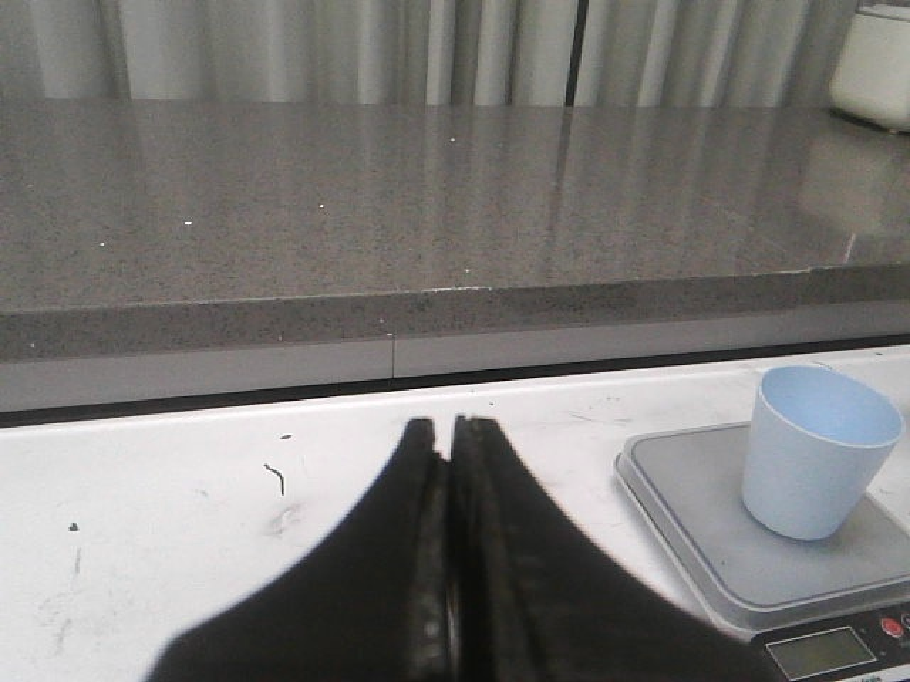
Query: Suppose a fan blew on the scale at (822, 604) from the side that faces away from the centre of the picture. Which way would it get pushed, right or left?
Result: Left.
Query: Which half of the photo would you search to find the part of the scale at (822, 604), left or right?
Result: Right.
